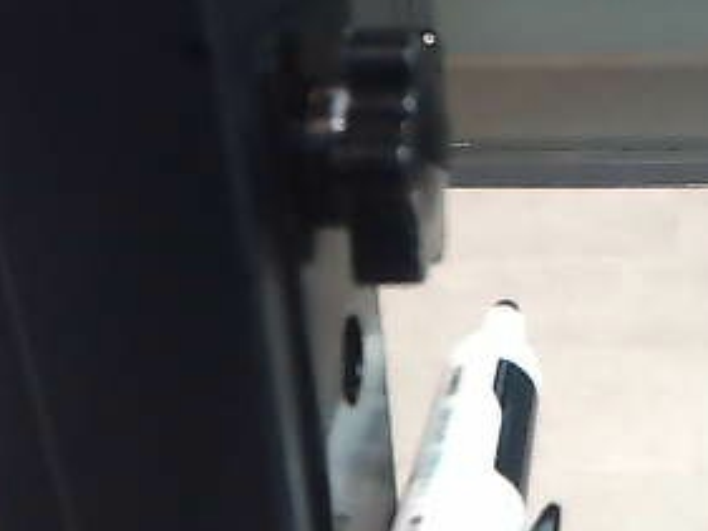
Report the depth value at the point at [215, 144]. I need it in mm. Looks like 83 mm.
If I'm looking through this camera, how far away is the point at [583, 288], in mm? 1823 mm or so.
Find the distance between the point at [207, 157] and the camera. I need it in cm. Roughly 8.4 cm.
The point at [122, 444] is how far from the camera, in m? Somewhere near 0.098 m.
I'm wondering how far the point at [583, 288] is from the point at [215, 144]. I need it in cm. Straight line: 178.2 cm.
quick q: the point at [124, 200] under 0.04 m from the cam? Nope.
